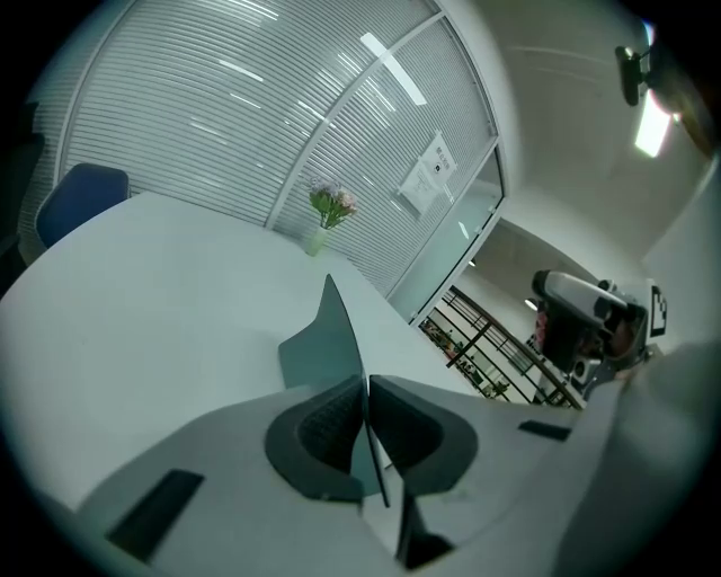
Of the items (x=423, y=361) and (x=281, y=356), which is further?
(x=423, y=361)

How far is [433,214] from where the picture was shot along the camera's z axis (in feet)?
3.799

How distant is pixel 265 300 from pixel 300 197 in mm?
581

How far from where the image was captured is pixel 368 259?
111.5 centimetres

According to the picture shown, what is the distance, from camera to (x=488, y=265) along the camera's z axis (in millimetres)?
4801

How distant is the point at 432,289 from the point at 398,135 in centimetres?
162.0

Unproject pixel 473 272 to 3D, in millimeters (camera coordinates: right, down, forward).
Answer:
(3768, -617, 5159)

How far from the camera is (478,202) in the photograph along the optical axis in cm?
142.7

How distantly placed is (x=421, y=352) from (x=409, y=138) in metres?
1.053

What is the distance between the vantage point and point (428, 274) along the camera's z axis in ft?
5.604

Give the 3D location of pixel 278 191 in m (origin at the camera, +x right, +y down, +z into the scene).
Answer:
(-0.360, -0.424, 0.618)

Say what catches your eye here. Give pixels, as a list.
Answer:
- thin cover (328, 339)

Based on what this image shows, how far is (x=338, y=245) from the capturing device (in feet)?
3.055

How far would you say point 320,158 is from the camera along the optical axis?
61.5cm

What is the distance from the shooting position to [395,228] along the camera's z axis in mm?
1067

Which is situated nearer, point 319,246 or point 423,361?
point 423,361

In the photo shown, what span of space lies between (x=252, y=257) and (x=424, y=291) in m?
1.771

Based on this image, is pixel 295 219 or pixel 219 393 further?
pixel 295 219
